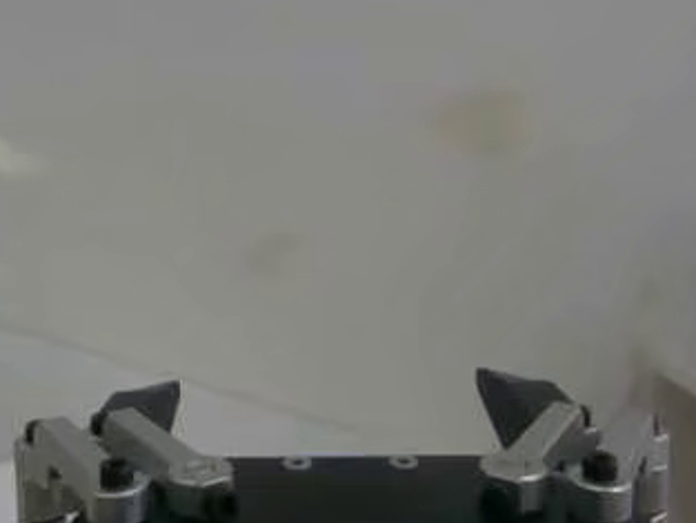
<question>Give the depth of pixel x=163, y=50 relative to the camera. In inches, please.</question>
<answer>Roughly 25.9 inches.</answer>
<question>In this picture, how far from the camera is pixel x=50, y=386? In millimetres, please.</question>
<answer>Approximately 575 millimetres.</answer>
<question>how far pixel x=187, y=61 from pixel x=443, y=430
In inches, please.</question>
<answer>About 17.1 inches, straight-line.</answer>
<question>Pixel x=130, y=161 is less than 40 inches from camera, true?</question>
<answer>yes</answer>
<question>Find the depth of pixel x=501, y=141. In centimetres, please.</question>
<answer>70.6 centimetres or so.</answer>
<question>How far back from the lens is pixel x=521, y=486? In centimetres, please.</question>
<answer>Maybe 15.5 centimetres.</answer>
